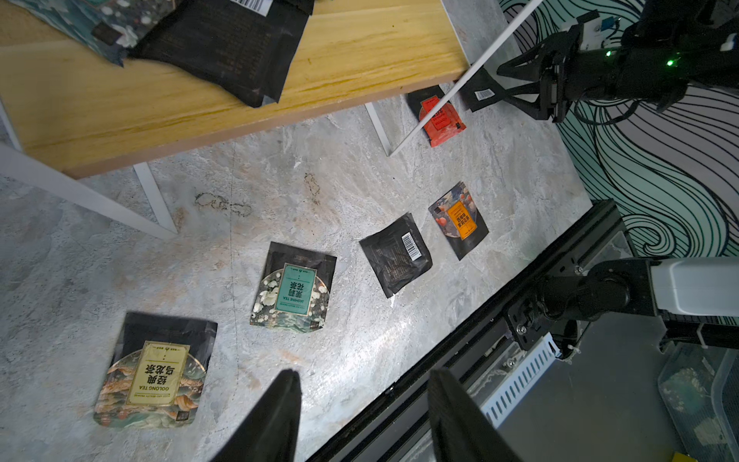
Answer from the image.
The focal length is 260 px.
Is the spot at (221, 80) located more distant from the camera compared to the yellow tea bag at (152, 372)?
No
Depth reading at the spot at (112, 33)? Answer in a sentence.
The camera depth at the spot at (112, 33) is 12.5cm.
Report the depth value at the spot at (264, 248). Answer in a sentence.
From the lens, the spot at (264, 248) is about 29.6cm away.
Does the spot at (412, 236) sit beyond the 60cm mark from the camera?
No
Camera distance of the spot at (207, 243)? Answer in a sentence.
The spot at (207, 243) lies at roughly 27.7cm from the camera.
